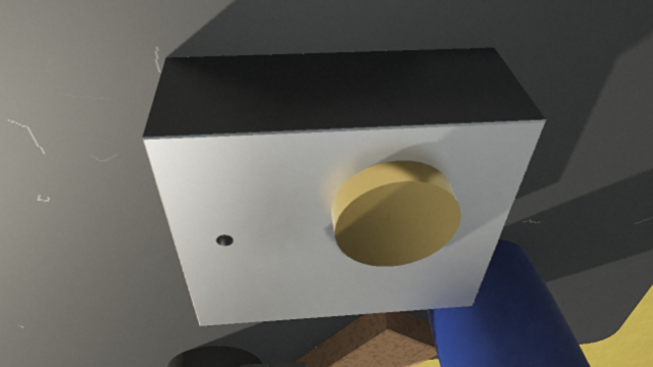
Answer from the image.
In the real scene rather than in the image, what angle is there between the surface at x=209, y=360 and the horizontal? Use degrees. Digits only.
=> 90
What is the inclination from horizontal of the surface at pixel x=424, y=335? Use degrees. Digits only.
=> 90
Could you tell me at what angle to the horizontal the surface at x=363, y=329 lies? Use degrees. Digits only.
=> 90
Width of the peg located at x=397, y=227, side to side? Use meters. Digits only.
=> 0.04
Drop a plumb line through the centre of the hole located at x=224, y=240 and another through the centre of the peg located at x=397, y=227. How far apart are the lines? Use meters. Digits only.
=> 0.05
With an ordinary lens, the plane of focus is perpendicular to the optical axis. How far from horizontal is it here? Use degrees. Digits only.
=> 44
